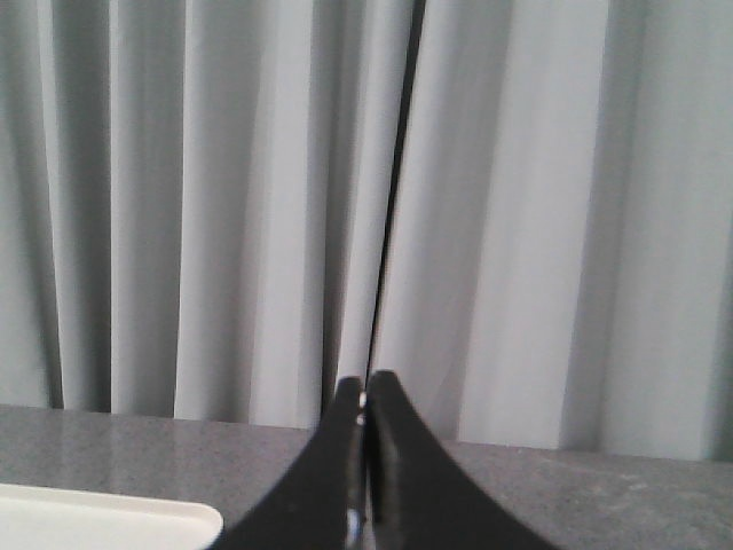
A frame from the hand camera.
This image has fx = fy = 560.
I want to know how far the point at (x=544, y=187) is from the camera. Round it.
0.66m
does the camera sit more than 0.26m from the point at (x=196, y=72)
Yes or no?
yes
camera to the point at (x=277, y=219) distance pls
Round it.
0.68m
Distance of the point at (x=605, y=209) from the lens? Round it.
0.66m
